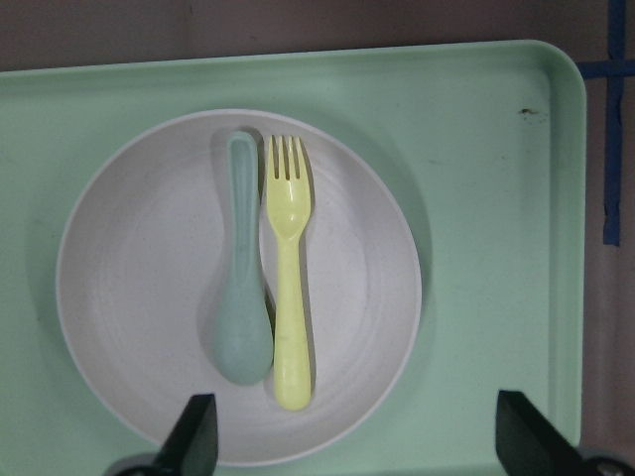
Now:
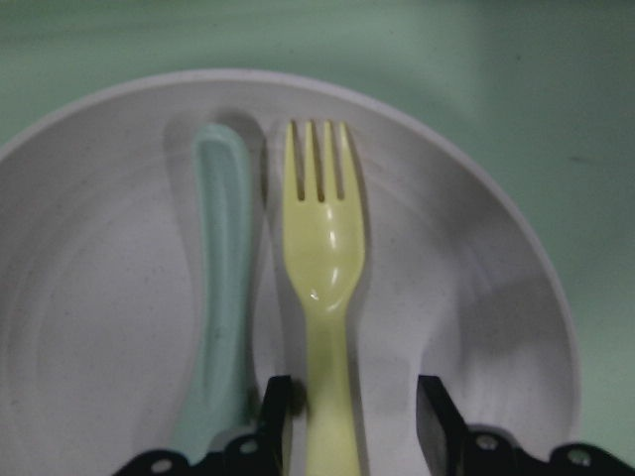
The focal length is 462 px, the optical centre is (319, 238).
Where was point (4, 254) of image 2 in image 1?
[118, 200]
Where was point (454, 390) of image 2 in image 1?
[362, 291]
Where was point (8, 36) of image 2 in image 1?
[124, 85]
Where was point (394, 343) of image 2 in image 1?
[328, 262]
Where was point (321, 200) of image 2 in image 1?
[287, 178]
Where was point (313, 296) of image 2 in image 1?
[281, 231]
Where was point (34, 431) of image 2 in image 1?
[121, 305]
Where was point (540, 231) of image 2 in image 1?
[410, 201]
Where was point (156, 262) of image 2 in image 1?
[196, 210]
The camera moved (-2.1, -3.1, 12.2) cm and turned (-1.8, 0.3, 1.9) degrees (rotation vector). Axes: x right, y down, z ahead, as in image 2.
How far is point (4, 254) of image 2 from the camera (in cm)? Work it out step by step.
In image 1: (118, 200)
Lens distortion: small
With the camera's turn undone = (118, 200) rotated by (1.8, -0.3, -1.9) degrees = (113, 192)
Parallax in x = 113 − 4 = 109 px
Pixels from centre = 113 − 319 = -206 px
Depth = (focal length × move right − pixels from centre × move ahead) / parallax = (462 × (-2.1) − (-206) × 12.2) / 109 = (-970.2 − (-2513.2)) / 109 = 1543 / 109 = 14.2 cm
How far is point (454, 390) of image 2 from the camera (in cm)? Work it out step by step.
In image 1: (362, 291)
Lens distortion: small
With the camera's turn undone = (362, 291) rotated by (1.8, -0.3, -1.9) degrees = (361, 275)
Parallax in y = 275 − 390 = -115 px
Pixels from centre = 275 − 238 = 37 px
Depth = (focal length × move down − pixels from centre × move ahead) / parallax = (462 × (-3.1) − 37 × 12.2) / (-115) = (-1432.2 − 451.4) / (-115) = -1883.6 / (-115) = 16.4 cm
